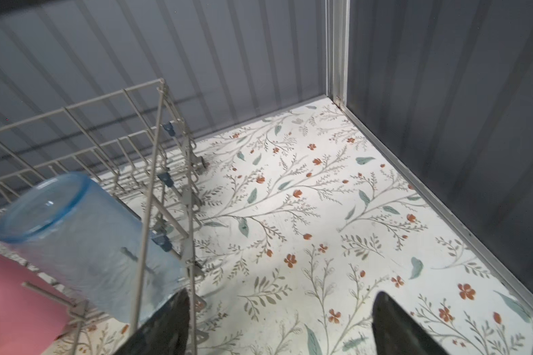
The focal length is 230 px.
**How far must the end effector move forward until its tips are level with the grey-blue cup @ (84, 235)?**
77 mm.

**My fingers vs the grey-blue cup @ (84, 235): how far apart, left to right?**
Left: 151 mm.

